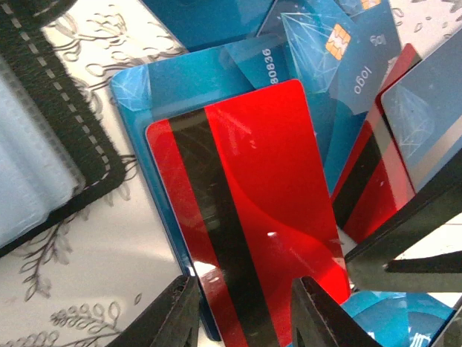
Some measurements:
1. A tight bounding box around the blue VIP card @ (438,103) must grow to also include the red card @ (235,151). Which side edge has to be pushed outward, the left or right one?
left
2. Which sideways direction, right or left, would not bring the gripper nearer to the blue VIP card @ (438,103) as the camera sees it?
left
